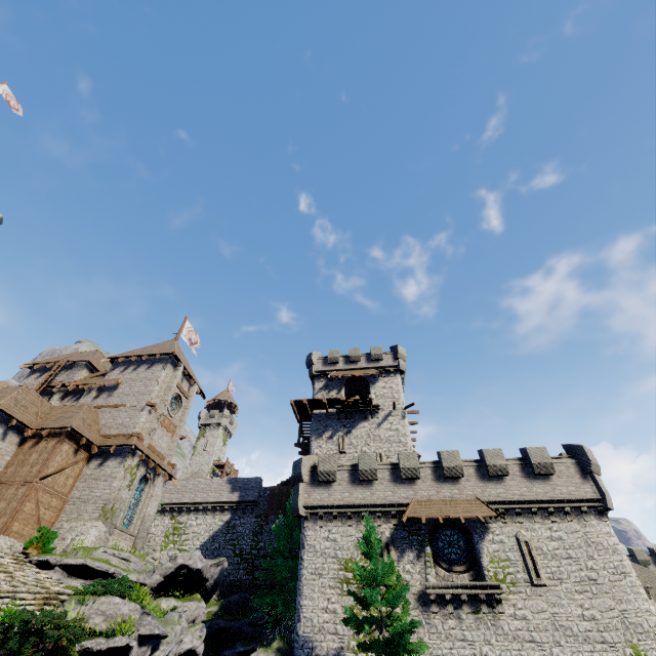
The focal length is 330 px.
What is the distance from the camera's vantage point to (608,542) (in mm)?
19844

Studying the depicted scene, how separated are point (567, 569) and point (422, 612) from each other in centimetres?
888

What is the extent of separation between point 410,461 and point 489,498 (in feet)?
17.9

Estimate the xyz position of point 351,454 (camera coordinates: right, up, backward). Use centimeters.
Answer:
(220, -1207, -3127)

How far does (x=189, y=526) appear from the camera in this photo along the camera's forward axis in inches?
1417

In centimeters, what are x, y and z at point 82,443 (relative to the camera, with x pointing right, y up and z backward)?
(-1761, -827, -2353)

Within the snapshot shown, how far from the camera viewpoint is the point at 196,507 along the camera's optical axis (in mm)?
37250

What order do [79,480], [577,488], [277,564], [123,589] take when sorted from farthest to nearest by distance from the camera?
1. [277,564]
2. [79,480]
3. [577,488]
4. [123,589]

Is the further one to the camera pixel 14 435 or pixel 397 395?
pixel 397 395

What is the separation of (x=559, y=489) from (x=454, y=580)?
30.1 feet

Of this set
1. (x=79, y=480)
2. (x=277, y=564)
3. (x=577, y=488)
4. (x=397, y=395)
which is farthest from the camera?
(x=397, y=395)

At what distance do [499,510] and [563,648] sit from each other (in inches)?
256

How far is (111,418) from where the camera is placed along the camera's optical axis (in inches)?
1071

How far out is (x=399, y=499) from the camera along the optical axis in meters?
22.7

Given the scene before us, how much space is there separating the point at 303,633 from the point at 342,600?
2.72 m

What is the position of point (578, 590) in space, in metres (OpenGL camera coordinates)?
(14.15, -14.84, -18.52)

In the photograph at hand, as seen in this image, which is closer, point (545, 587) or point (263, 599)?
point (545, 587)

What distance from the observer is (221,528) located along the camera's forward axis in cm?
3541

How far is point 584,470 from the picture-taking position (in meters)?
22.3

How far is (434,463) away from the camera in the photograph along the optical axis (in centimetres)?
2409

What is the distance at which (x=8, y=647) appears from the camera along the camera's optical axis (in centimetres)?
916

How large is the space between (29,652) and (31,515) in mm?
14512

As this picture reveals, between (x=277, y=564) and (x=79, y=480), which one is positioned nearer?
(x=79, y=480)
